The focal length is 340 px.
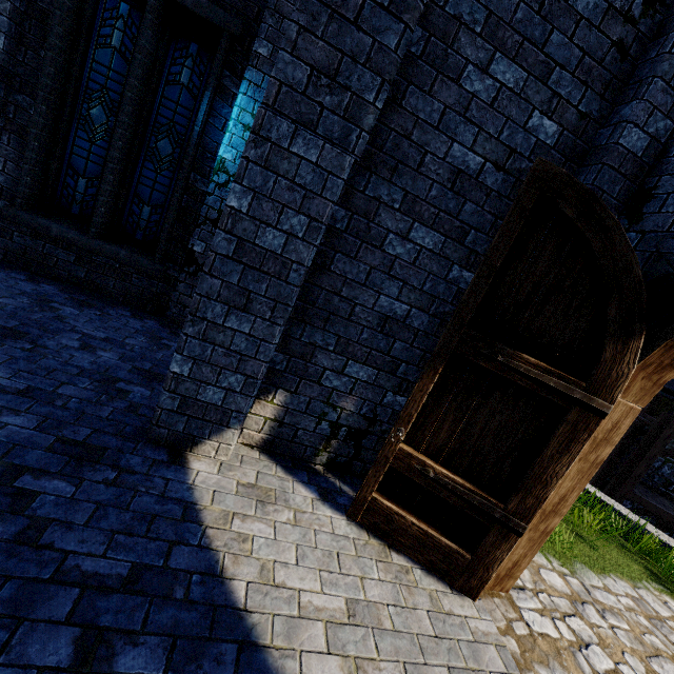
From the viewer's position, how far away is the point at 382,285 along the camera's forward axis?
3336 millimetres

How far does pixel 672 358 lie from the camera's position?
261 centimetres

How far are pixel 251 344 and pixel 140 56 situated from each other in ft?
15.8

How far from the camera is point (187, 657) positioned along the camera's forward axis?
6.02ft

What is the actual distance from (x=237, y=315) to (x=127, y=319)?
134 inches

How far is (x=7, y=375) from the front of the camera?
3.16 m

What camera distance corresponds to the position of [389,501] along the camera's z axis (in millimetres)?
3188

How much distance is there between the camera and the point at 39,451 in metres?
2.59

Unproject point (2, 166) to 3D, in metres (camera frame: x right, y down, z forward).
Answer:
(-4.94, -2.51, 4.98)

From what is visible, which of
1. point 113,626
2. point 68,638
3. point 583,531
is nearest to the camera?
point 68,638

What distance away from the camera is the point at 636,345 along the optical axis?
2441 mm

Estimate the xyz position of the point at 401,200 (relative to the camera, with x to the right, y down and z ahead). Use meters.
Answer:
(0.60, -1.26, 3.11)

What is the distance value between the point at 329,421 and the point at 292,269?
1.77 m

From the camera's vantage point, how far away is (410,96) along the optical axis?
112 inches

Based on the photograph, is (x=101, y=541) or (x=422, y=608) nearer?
(x=101, y=541)

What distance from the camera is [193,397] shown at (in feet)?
10.1

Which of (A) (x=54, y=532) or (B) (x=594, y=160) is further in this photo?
(B) (x=594, y=160)

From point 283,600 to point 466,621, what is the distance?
1.61m

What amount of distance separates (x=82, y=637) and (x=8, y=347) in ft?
10.3

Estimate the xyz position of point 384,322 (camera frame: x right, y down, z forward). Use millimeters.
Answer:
(492, -146, 3461)

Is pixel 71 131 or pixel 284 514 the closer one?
pixel 284 514

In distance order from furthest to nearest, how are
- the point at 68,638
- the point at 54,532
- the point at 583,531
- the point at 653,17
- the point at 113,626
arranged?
the point at 583,531
the point at 653,17
the point at 54,532
the point at 113,626
the point at 68,638

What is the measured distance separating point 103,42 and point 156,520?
6594 millimetres
